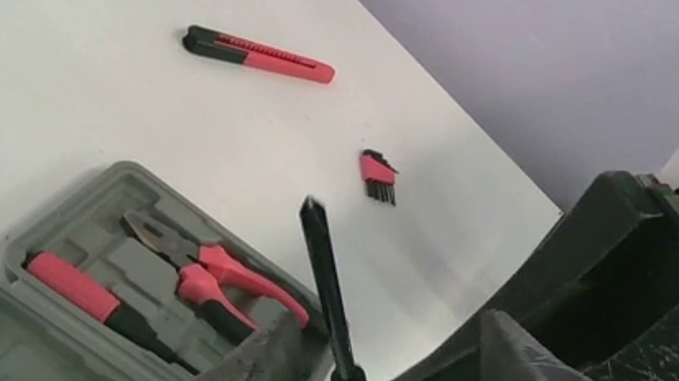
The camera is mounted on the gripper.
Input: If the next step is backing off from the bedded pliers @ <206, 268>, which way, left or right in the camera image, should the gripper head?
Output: right
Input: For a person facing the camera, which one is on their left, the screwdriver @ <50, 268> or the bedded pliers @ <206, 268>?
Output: the bedded pliers
